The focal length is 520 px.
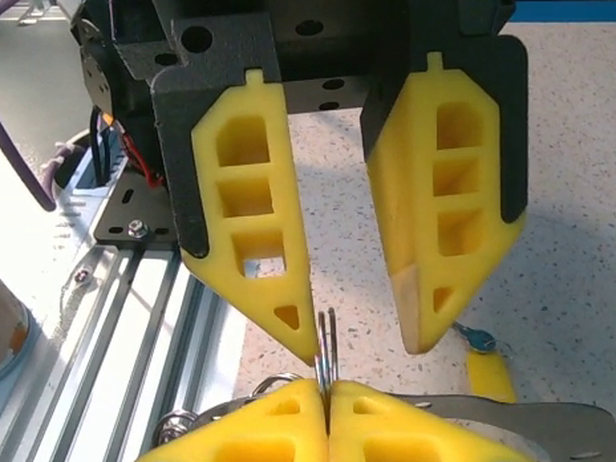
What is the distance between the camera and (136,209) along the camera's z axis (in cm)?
40.1

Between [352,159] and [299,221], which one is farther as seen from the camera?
[352,159]

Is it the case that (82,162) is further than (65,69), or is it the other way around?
(65,69)

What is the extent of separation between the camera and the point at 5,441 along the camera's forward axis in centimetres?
29.7

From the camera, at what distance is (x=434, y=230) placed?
112 mm

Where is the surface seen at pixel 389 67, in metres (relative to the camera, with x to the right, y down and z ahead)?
(0.020, -0.040, 0.124)

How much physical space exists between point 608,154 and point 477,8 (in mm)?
381

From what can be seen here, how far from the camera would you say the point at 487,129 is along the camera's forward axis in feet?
0.36

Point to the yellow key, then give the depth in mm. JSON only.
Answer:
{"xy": [489, 373], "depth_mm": 298}

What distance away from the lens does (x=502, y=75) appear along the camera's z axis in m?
0.11

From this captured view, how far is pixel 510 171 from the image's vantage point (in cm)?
11.1

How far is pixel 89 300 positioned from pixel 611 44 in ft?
1.83

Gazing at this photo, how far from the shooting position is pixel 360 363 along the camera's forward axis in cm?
31.5

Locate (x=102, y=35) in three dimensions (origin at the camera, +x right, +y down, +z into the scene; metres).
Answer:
(-0.126, -0.121, 0.319)

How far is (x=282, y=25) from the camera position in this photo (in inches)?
4.67

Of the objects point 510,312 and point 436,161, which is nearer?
point 436,161

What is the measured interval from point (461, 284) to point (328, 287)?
0.791ft

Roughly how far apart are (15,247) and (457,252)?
0.38 meters
